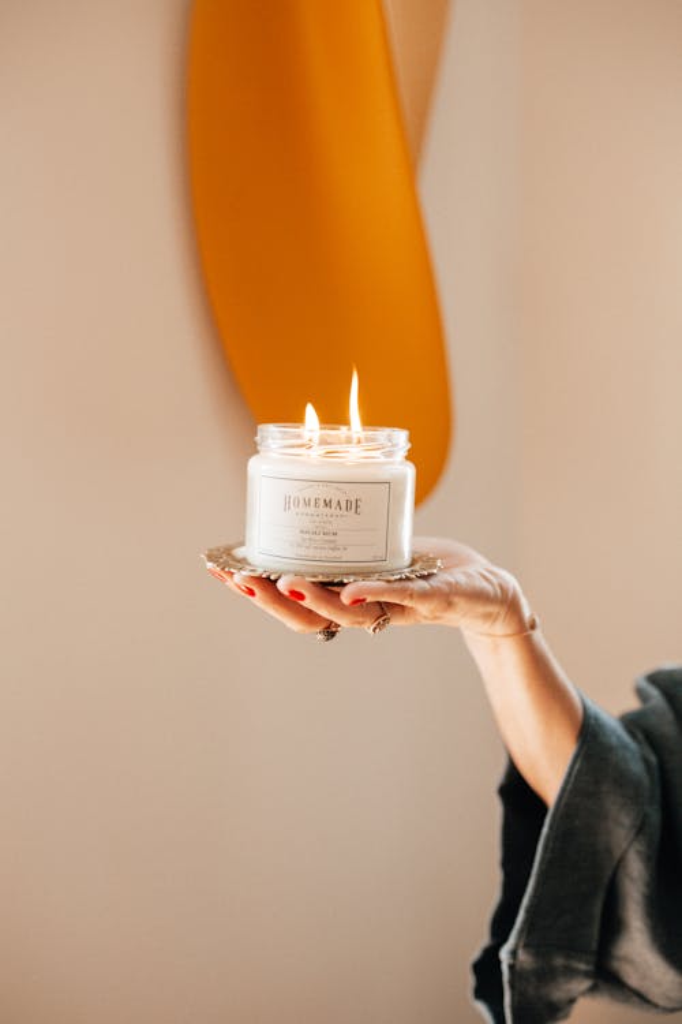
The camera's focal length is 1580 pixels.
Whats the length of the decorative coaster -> 13.7 centimetres
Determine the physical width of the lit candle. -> 9.4 centimetres
